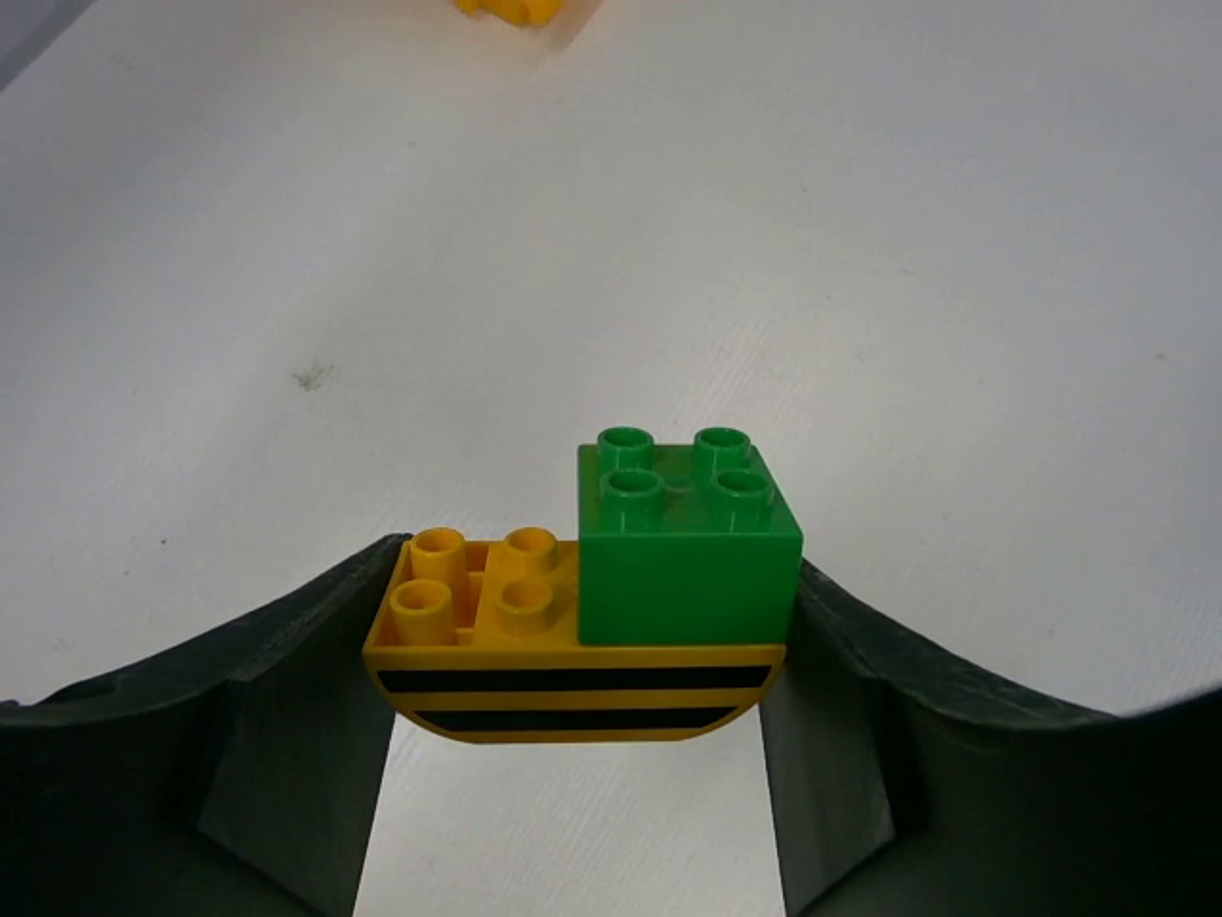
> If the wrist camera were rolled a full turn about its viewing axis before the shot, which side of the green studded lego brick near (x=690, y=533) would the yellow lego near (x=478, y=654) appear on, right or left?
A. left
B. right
A
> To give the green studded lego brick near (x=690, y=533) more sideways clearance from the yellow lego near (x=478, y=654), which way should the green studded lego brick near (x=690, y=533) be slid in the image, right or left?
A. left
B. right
B
